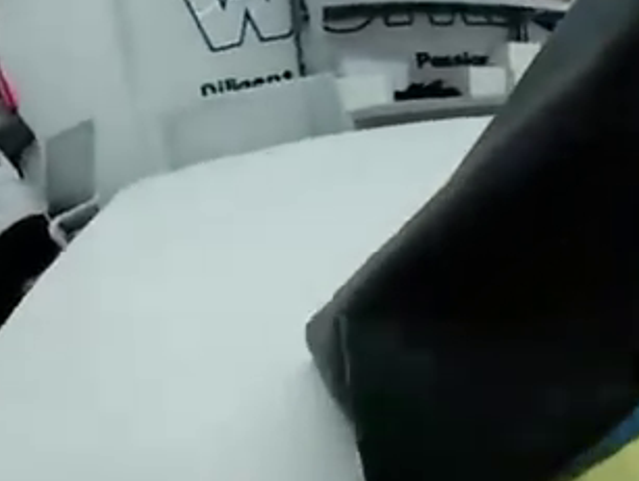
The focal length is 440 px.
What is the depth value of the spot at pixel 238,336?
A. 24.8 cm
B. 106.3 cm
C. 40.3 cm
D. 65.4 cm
A. 24.8 cm

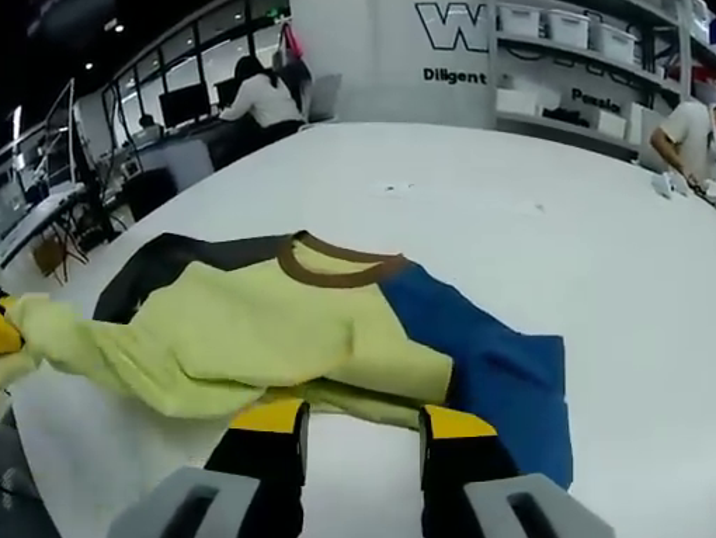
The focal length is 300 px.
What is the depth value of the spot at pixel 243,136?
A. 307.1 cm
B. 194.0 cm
B. 194.0 cm

